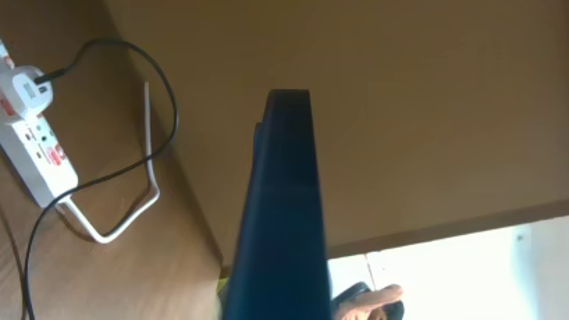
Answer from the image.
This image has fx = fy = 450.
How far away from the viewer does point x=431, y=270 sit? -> Maybe 295.6 cm.
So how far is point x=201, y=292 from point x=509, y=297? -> Estimated: 278.8 cm.
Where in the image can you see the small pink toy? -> I can't tell, because I don't see any small pink toy.
